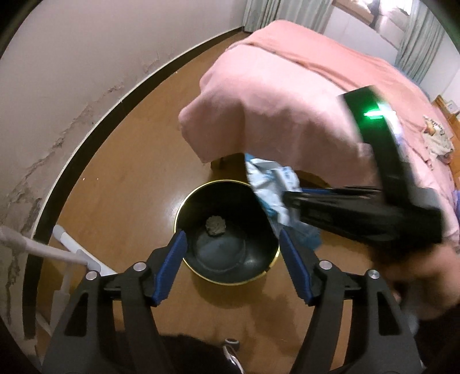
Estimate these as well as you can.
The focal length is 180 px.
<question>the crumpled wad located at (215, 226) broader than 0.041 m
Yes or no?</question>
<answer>yes</answer>
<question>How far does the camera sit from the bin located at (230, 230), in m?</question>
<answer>The camera is 0.556 m from the bin located at (230, 230).</answer>
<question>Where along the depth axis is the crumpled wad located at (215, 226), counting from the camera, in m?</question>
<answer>About 0.546 m from the camera.</answer>
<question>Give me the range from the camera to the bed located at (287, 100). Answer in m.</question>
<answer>0.300 m, roughly.</answer>
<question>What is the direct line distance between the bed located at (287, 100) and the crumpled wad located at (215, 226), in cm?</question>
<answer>~41.2 cm</answer>
